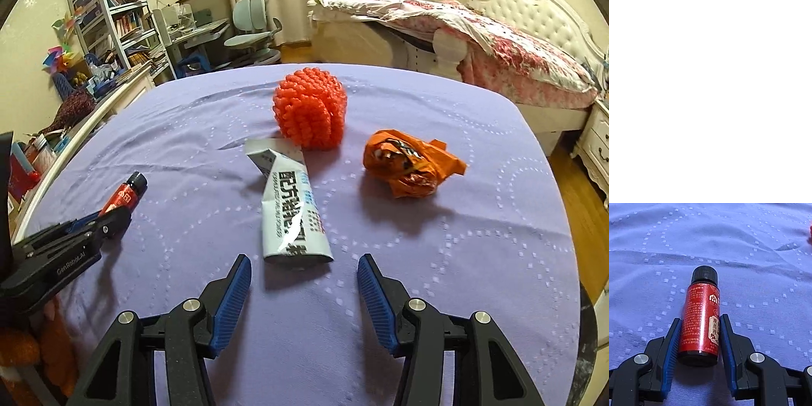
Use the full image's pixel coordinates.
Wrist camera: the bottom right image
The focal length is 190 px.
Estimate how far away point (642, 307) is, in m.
0.135
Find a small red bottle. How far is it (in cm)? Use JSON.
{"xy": [701, 320], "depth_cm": 10.6}
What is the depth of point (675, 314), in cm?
13.3
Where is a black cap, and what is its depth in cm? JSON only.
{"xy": [704, 275], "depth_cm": 13.3}
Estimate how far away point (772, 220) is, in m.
0.223
